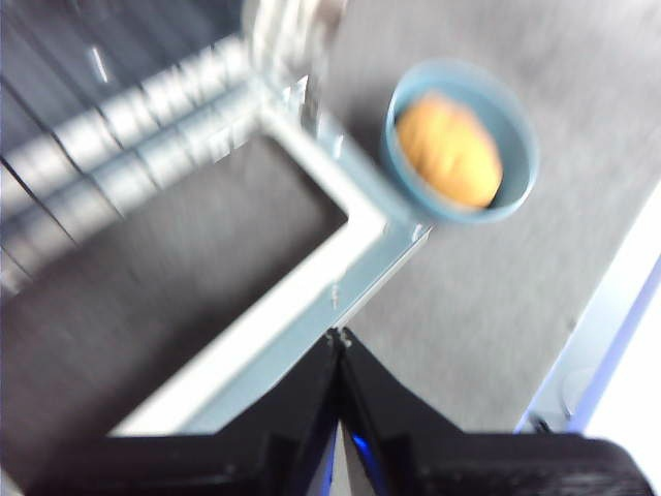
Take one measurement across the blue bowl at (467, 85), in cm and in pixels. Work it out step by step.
Physical size ≈ 12.2 cm
Edge pixels: (397, 86), (522, 201)
Apparent size = √((522 − 397)² + (201 − 86)²) = 170 px
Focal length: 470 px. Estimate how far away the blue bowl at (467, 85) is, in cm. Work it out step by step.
Distance from the camera = focal length × physical size / apparent size = 470 × 12.2 / 170 = 33.7 cm
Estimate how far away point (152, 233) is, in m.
0.304
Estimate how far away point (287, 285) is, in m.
0.281
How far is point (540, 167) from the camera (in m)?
0.436
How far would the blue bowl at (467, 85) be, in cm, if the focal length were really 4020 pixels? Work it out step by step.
Distance from the camera = focal length × physical size / apparent size = 4020 × 12.2 / 170 = 288.5 cm
